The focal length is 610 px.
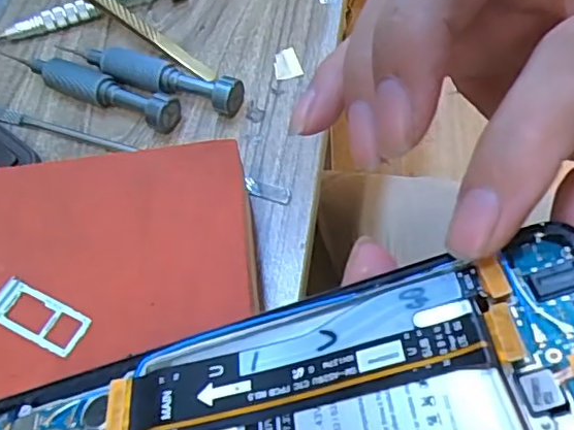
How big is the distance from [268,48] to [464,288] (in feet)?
0.720

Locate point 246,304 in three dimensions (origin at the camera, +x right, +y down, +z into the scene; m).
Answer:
(-0.014, 0.030, 0.203)

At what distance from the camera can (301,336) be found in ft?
0.448

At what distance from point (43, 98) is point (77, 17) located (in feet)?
0.182

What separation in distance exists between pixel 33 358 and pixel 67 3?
0.217 m

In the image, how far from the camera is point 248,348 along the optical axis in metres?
0.139

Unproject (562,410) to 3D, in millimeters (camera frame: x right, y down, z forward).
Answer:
(49, 35, 108)

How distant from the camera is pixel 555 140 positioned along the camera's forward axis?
0.126 metres

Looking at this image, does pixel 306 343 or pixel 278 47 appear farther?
pixel 278 47

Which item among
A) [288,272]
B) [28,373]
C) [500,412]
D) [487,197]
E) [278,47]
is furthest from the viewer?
[278,47]

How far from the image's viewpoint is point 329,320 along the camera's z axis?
0.449 feet

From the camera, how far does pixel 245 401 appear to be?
0.426 feet

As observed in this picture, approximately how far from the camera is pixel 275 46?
0.318 meters

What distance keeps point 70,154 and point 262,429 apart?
0.683ft

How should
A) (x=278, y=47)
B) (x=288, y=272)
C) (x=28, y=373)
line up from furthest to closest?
(x=278, y=47)
(x=288, y=272)
(x=28, y=373)

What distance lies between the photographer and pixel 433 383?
0.117m

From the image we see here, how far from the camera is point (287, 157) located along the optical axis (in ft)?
0.922

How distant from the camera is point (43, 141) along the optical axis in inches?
11.66

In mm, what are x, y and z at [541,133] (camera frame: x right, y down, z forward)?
(53, -17, 126)

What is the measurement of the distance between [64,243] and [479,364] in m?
0.154

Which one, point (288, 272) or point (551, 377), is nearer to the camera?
point (551, 377)

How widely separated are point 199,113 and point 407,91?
0.182m

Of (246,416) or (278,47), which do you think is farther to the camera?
(278,47)
